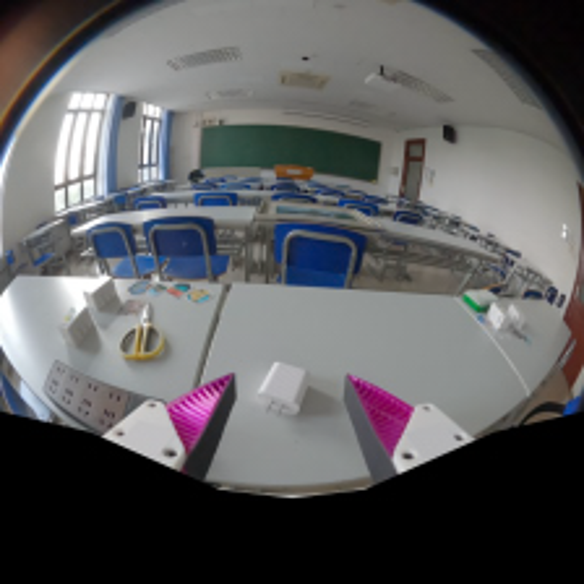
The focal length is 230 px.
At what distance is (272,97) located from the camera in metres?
4.205

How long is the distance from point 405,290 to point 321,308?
83.49 inches

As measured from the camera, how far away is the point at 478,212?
3195mm

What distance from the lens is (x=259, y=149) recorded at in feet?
19.188

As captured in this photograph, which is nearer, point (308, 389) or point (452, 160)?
point (308, 389)

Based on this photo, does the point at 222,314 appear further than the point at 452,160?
No

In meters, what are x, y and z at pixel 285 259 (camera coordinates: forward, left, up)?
(0.963, 0.029, 0.135)

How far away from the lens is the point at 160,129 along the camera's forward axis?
444.8cm

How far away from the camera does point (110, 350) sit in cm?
26.6

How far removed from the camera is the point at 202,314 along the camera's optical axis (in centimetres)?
38.2

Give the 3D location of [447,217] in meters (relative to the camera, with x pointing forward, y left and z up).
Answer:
(3.648, -3.130, 1.485)

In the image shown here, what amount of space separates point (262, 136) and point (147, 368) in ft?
23.589

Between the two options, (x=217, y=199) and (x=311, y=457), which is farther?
(x=217, y=199)

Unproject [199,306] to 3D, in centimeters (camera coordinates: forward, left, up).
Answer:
(40.2, 17.4, -2.8)

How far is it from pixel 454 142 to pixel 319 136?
4.079m

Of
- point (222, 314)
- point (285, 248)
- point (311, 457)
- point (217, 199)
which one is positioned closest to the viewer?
point (311, 457)

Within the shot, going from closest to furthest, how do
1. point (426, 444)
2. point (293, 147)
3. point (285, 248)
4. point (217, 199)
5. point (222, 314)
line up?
point (426, 444) → point (222, 314) → point (285, 248) → point (217, 199) → point (293, 147)

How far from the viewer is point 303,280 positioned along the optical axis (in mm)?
1034

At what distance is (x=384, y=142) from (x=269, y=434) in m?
8.316

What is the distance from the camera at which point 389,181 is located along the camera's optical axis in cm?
668.3

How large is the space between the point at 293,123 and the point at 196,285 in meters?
7.152

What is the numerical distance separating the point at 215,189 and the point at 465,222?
4781 mm

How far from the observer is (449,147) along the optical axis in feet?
11.627
